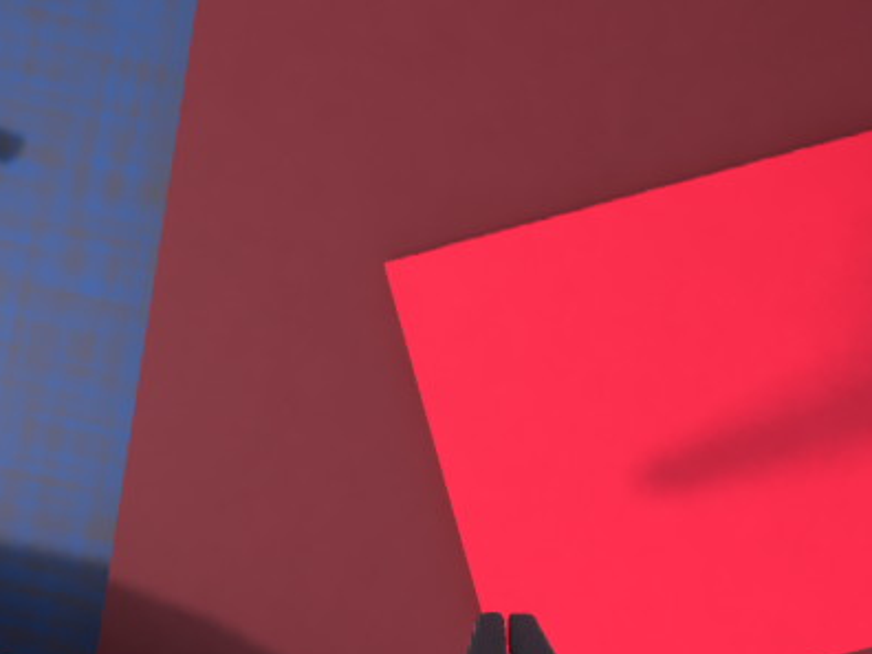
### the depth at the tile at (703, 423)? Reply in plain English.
Close to 0.175 m.

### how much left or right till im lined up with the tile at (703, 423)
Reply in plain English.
0.035 m to the right.

